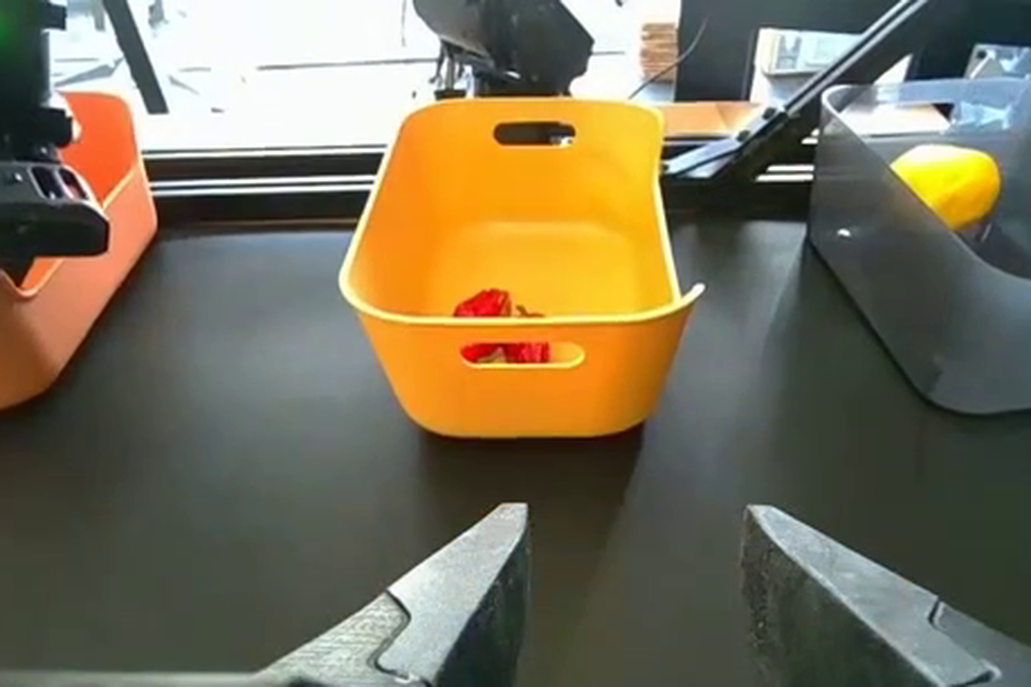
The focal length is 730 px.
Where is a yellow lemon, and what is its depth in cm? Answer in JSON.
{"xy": [949, 176], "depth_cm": 40.0}
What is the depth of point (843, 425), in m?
0.330
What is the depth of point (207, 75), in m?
2.410
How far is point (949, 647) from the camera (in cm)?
6.5
